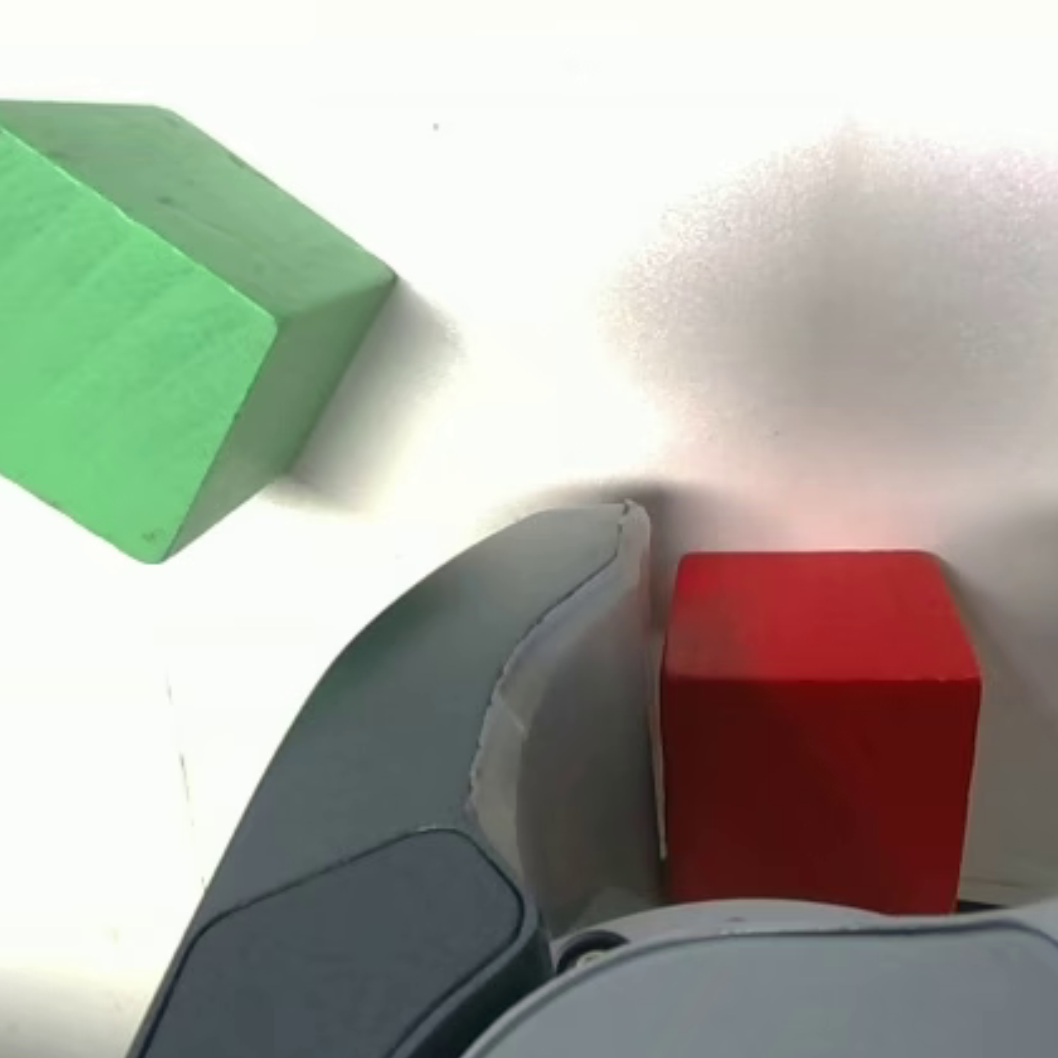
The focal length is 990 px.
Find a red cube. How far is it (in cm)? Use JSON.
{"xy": [819, 731], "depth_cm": 12.1}
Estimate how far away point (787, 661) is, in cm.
12.3
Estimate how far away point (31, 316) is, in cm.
11.3
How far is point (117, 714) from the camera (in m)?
0.190
